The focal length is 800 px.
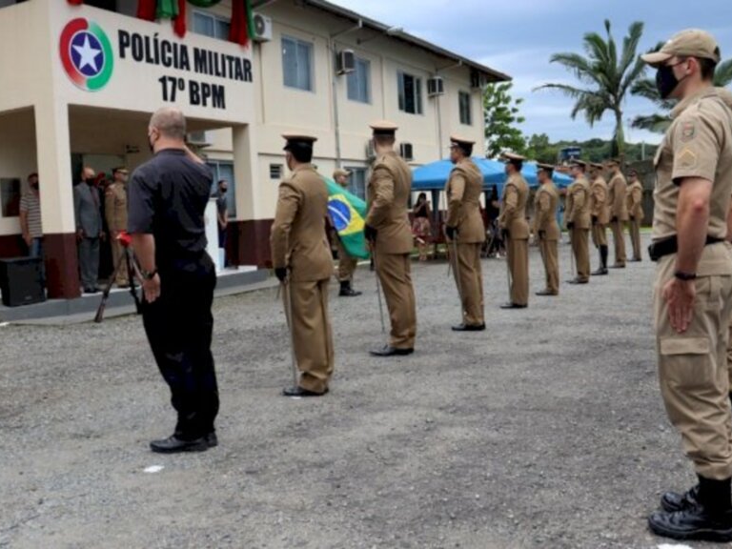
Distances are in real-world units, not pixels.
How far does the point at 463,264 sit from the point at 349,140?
42.8ft

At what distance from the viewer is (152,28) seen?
13.1 metres

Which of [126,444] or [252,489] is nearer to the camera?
[252,489]

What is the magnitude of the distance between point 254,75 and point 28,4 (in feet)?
21.1

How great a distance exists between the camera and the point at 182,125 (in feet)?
15.7

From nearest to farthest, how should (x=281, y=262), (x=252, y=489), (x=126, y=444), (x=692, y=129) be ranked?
(x=692, y=129) → (x=252, y=489) → (x=126, y=444) → (x=281, y=262)

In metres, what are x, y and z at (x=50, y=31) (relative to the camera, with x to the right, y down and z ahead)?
(-4.43, -3.40, 11.25)

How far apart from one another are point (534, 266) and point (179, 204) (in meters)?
13.5

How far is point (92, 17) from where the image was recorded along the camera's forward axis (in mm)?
11964

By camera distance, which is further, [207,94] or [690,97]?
[207,94]

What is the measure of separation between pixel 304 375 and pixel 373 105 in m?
17.2

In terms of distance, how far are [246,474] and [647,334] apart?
5185 mm

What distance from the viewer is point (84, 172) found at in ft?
40.9

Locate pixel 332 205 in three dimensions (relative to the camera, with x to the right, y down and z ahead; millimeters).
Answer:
(-342, -698, 8109)

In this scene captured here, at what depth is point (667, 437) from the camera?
15.0ft

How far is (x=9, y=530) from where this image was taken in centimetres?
360

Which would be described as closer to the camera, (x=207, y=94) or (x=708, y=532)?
(x=708, y=532)

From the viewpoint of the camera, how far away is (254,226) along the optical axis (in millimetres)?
15794

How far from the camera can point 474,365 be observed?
6.80 meters

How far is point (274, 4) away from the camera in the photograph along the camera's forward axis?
17982mm

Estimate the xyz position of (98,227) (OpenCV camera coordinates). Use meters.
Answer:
(-4.16, -0.73, 12.49)

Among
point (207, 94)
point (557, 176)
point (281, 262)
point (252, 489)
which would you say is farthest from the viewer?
point (557, 176)

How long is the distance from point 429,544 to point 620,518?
0.86 meters
